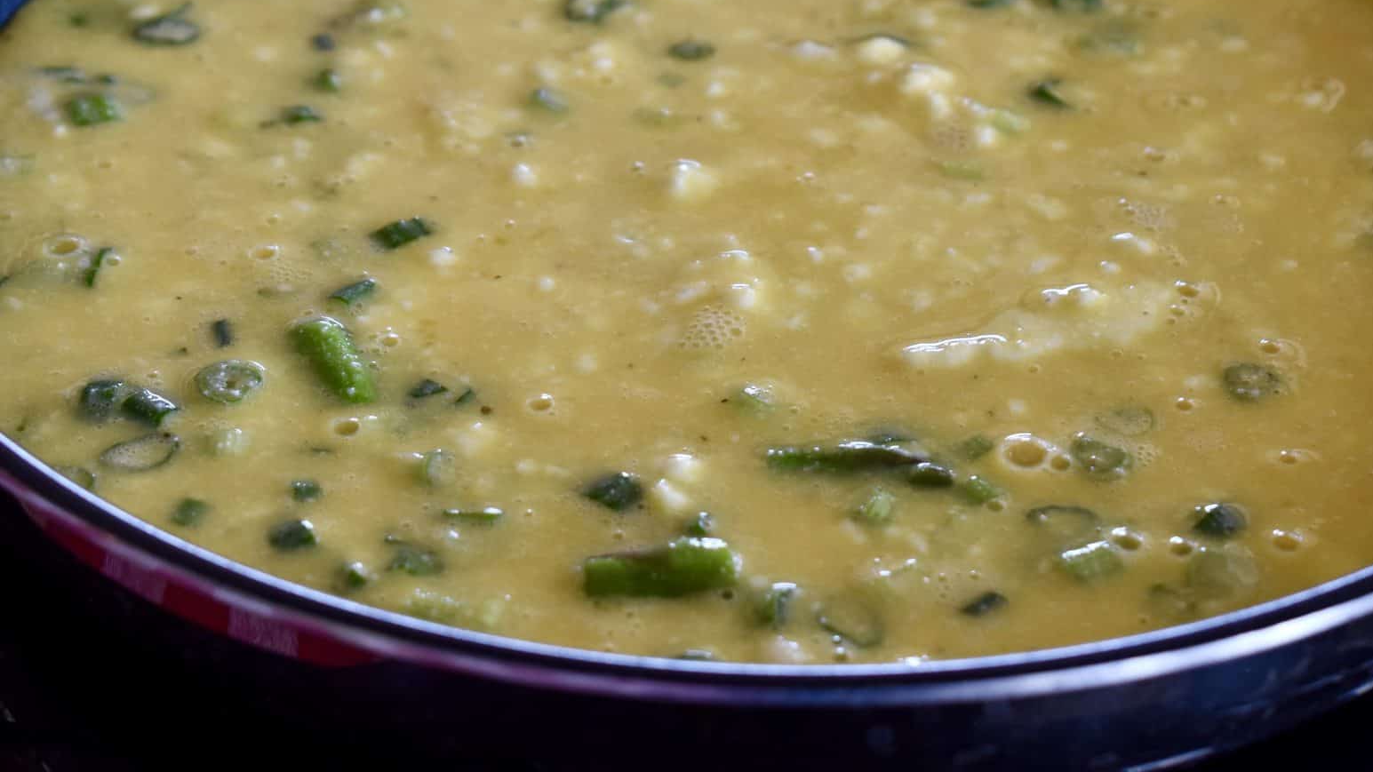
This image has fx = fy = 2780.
- What is the distance between the camera and the sliced green onion at (662, 570)?
A: 46 cm
B: 76 cm
C: 29 cm
D: 18 cm
- A
- Please tell me the depth of the chopped green herb at (844, 457) as seen from the camera.
A: 50 cm
B: 30 cm
- A
- Estimate the real-world distance between the chopped green herb at (844, 457) and point (538, 395).
A: 11 cm
B: 6 cm
- B
- What's the z-distance of point (447, 232) from the camera?
A: 55 cm
B: 29 cm
C: 15 cm
D: 8 cm
- A
- i need the depth for point (1015, 611)
A: 101 cm
B: 46 cm
- B
- Please determine how far apart point (447, 232) and the sliced green onion at (662, 570) are.
A: 22 cm
B: 3 cm
C: 12 cm
D: 6 cm
- C
- How far off is point (1015, 611) from point (559, 171)?
A: 11 cm
B: 16 cm
- B
